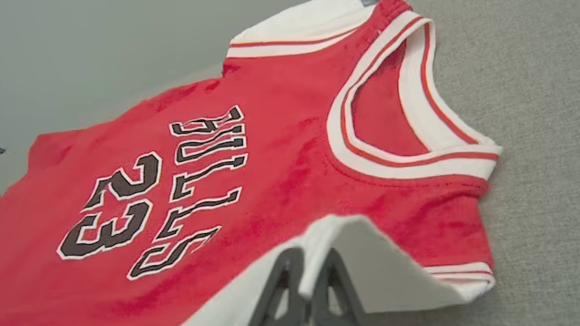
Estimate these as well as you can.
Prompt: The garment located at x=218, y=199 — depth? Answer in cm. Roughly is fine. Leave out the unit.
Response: 30

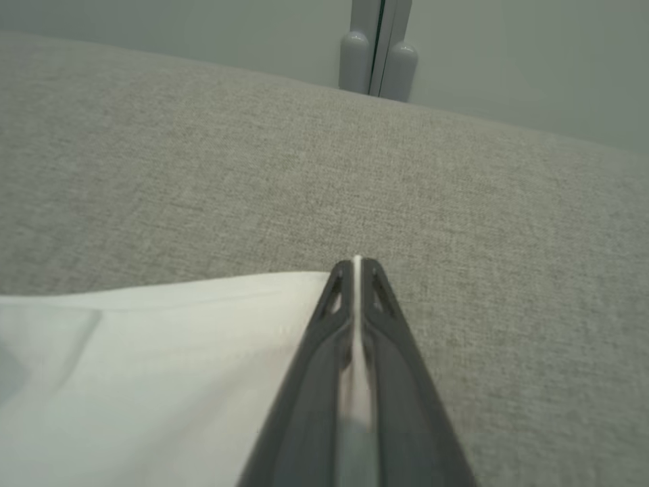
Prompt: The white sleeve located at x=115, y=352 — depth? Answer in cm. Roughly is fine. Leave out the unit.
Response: 8

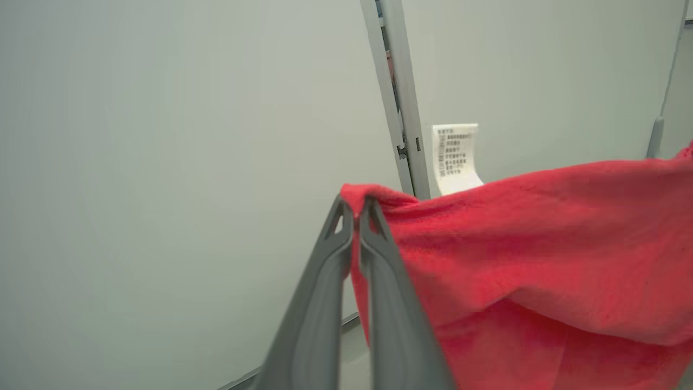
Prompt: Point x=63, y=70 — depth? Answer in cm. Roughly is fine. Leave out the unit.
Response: 36

